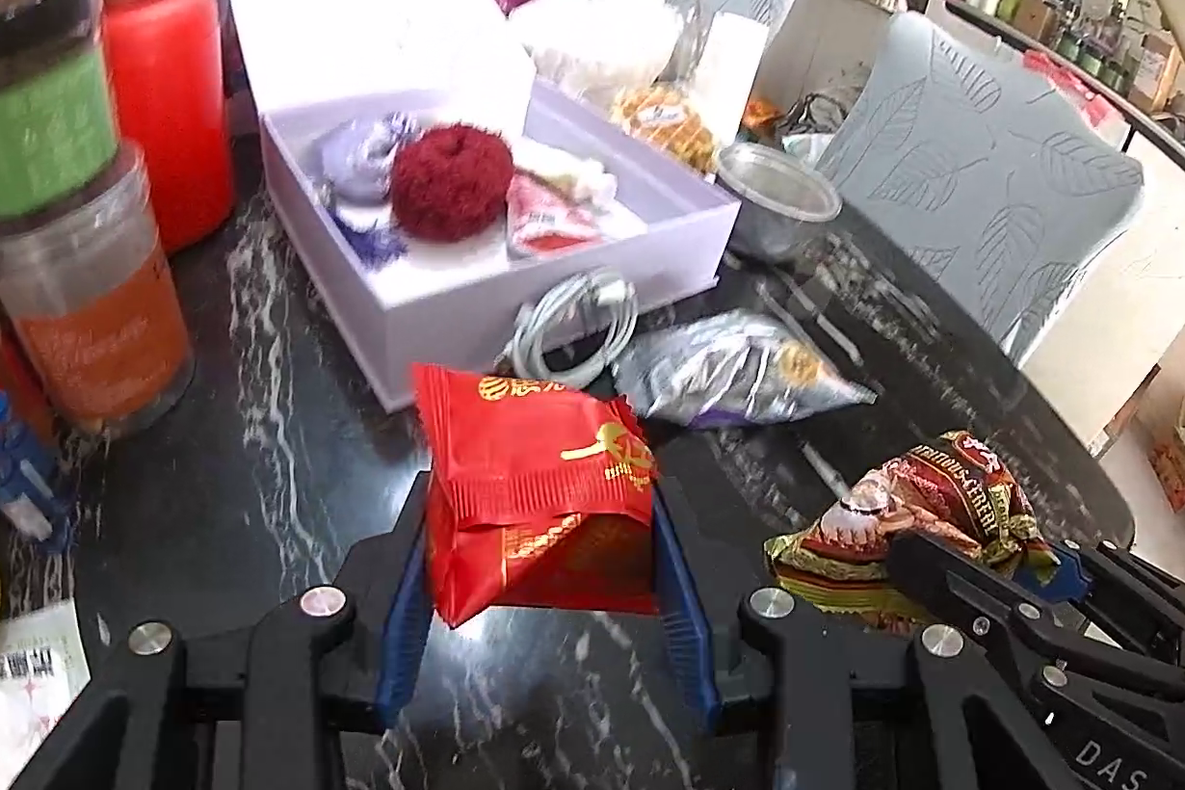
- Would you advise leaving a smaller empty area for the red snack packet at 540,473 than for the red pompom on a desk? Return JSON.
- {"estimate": "yes"}
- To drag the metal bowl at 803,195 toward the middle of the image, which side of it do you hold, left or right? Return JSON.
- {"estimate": "left"}
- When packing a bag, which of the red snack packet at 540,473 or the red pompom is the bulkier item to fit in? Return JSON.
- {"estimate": "the red pompom"}
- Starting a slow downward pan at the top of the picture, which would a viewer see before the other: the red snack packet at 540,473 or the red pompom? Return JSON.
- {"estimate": "the red pompom"}
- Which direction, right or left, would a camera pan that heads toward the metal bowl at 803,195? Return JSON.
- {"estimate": "right"}
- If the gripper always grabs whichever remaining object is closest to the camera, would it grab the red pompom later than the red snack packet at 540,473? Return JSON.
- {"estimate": "yes"}
